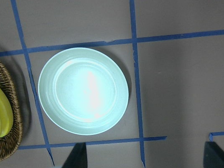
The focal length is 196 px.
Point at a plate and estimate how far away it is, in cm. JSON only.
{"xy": [83, 90], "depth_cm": 44.3}
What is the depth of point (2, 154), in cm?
47.0
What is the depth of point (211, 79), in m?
0.437
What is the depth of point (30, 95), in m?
0.453
